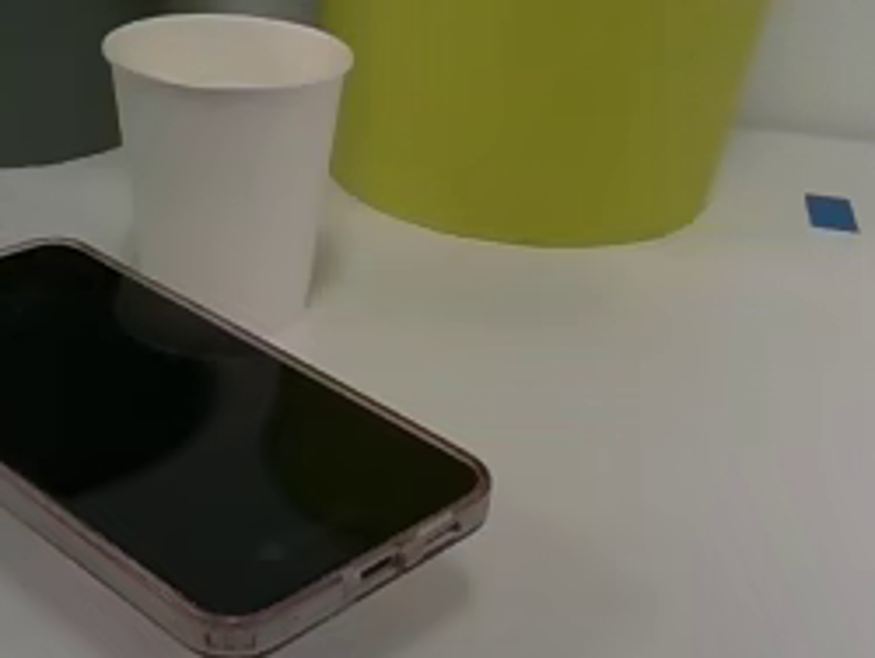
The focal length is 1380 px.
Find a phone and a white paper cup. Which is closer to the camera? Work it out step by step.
Phone: at (229, 491), depth ≈ 28.2 cm
White paper cup: at (229, 148), depth ≈ 38.2 cm
Depths: 28.2 < 38.2
Closer: phone
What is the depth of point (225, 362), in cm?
32.8
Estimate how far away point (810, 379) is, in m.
0.432
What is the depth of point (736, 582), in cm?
33.7
